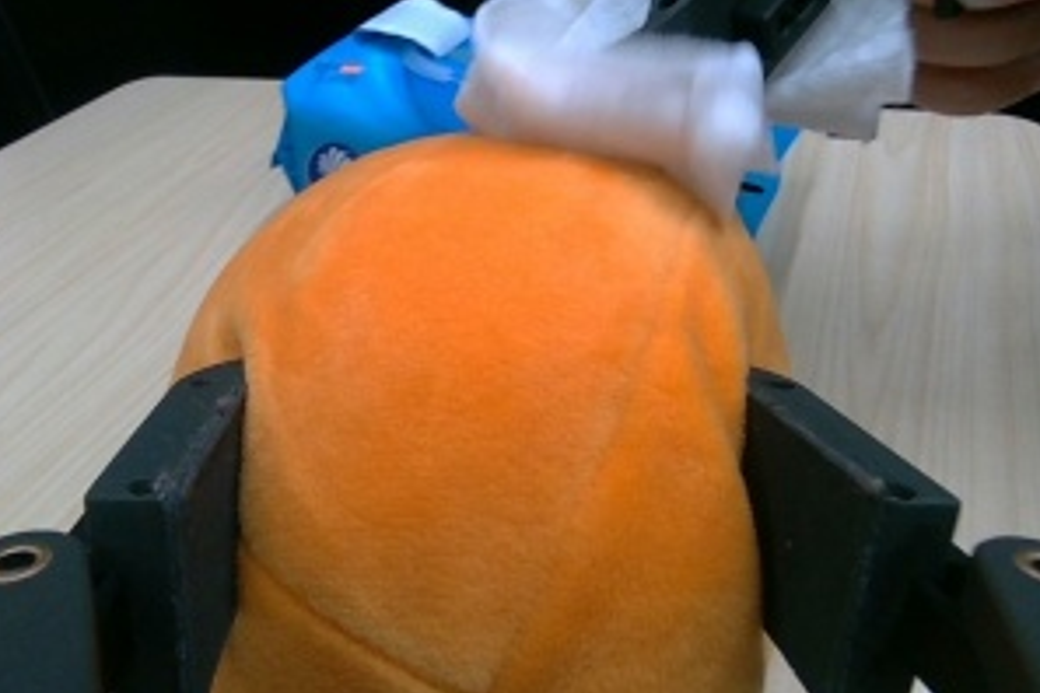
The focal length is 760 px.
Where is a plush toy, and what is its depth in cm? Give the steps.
Location: (491, 306)
Opposite edges: (246, 458), (737, 458)
Size in the image = 737 − 246 = 491 px
True size ≈ 5.2 cm
Distance = focal length × true size ÷ size in the image = 760 × 5.2 ÷ 491 = 8.0 cm
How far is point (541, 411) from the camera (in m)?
0.074
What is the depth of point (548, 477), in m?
0.073
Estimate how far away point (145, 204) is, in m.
0.416
